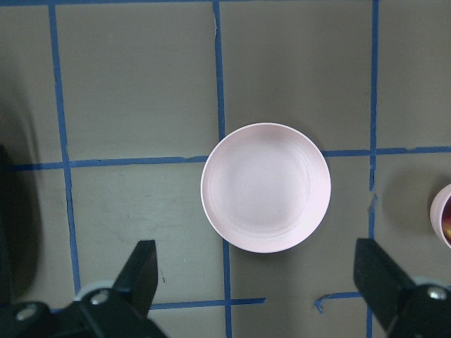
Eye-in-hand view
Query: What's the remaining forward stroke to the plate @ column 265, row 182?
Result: 0.359 metres.
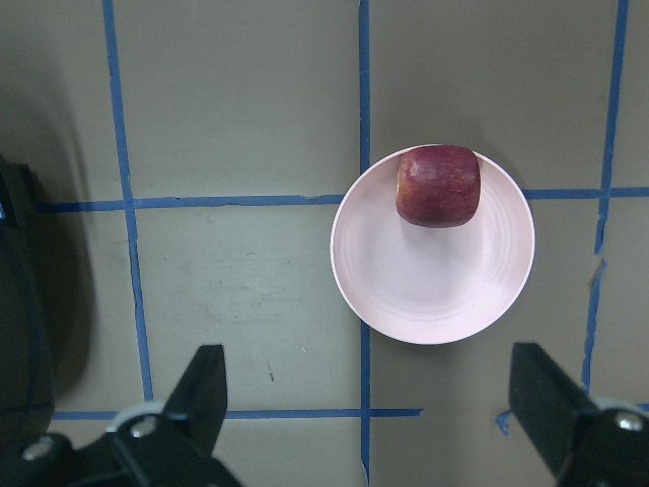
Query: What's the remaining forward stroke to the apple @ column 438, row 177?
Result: 0.253 metres.
